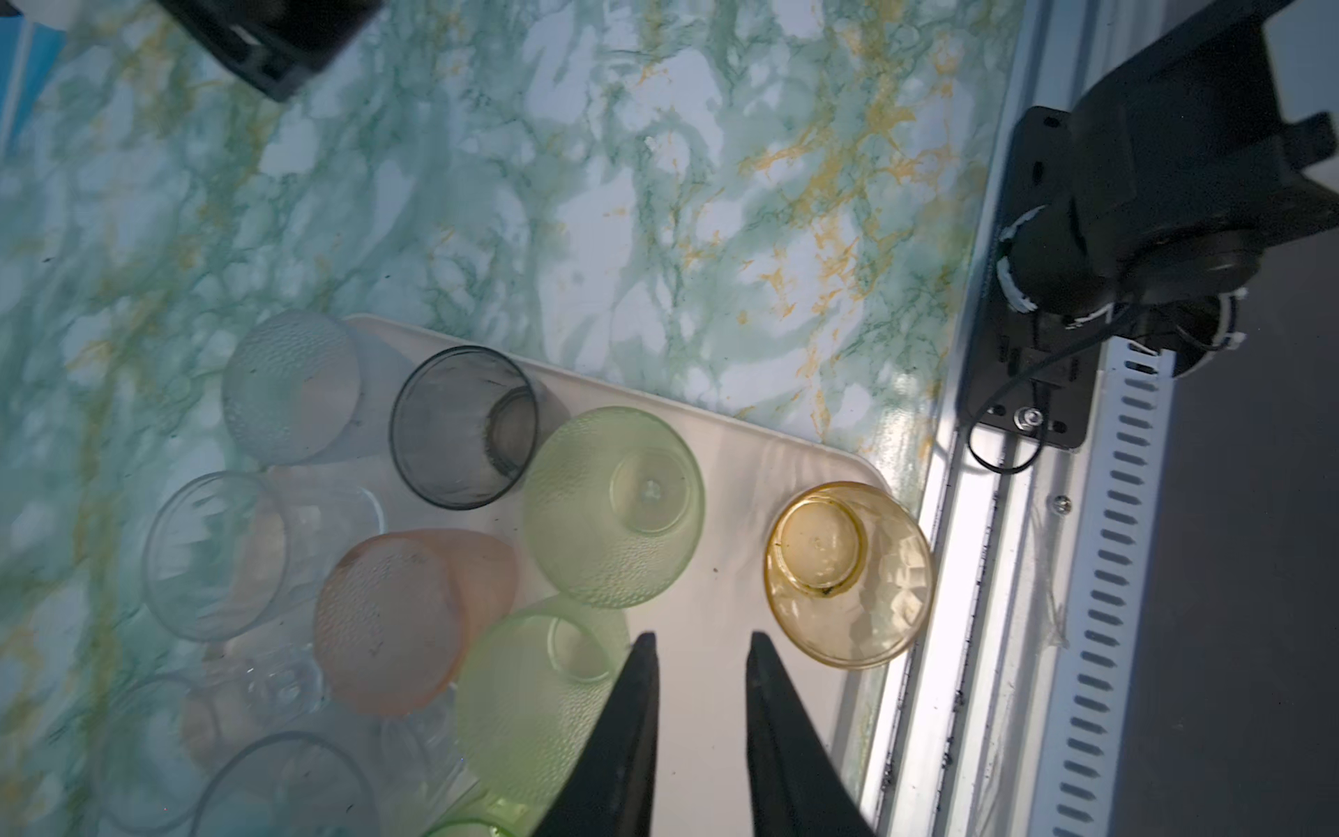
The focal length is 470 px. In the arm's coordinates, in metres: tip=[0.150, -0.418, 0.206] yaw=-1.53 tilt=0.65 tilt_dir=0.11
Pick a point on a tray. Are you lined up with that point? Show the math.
Tray: pixel (760, 466)
Where the gripper would land if it went straight down: (711, 540)
Gap right in the image ≈ 0.031 m
Gap up in the image ≈ 0.042 m
Image right, in the arm's axes = (cos(yaw), sin(yaw)) = (cos(-1.53), sin(-1.53)) = (0.041, -0.999)
Image up, in the arm's axes = (-sin(yaw), cos(yaw)) = (0.999, 0.041)
Move = gap right × image right + gap up × image up = 0.031 × (0.041, -0.999) + 0.042 × (0.999, 0.041) = (0.043, -0.029) m
Target = tip + move = (0.150, -0.418) + (0.043, -0.029) = (0.193, -0.447) m
Distance to move = √(0.043² + (-0.029)²) = 0.052 m
Lined up (within 0.02 m)? 0.052 ≥ 0.02, so no
